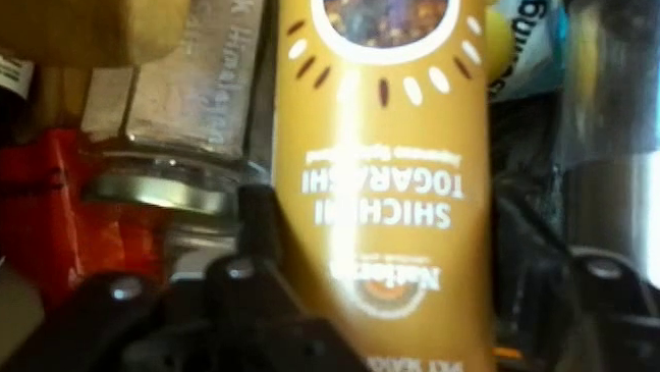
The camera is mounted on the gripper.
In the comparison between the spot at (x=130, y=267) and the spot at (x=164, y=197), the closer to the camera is the spot at (x=164, y=197).
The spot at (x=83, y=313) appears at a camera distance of 10.7 centimetres.
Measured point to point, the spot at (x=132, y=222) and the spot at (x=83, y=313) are 17.6 centimetres apart.
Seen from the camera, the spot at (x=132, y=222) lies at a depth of 27.9 centimetres.
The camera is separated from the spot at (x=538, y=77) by 27.3 centimetres.
